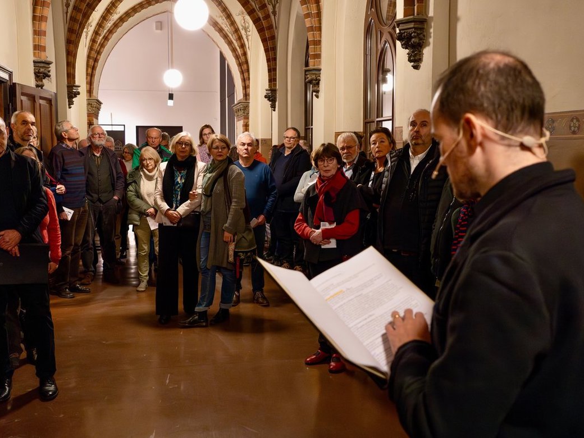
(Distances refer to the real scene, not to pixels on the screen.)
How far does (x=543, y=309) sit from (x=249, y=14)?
11532 millimetres

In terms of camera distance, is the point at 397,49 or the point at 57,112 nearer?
the point at 397,49

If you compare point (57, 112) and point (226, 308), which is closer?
point (226, 308)

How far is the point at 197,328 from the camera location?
15.9 ft

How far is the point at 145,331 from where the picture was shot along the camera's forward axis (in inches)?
187

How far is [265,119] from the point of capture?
12918 mm

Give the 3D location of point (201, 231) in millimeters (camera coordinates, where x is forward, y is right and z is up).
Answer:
(4905, -740, -99)

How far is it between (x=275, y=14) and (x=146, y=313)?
7.64m

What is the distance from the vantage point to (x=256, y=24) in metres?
11.6

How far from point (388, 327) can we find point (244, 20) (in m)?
14.1

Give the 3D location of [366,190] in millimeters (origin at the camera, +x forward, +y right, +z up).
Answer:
(4375, 544, 210)

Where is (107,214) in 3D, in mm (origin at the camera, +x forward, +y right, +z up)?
(6805, -2091, 54)

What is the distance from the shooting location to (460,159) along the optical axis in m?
1.04

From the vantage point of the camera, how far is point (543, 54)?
3648mm

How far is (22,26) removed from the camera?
7.10 metres

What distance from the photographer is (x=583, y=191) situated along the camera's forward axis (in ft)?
10.8

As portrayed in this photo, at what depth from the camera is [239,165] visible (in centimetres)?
567

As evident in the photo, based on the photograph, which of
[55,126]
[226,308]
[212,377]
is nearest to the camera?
[212,377]

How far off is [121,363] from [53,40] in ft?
23.1

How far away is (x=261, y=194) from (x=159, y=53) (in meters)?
18.2

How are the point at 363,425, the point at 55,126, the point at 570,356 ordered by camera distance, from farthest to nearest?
the point at 55,126 > the point at 363,425 > the point at 570,356

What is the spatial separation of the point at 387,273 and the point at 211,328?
3.69 metres

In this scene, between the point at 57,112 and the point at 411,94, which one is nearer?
the point at 411,94
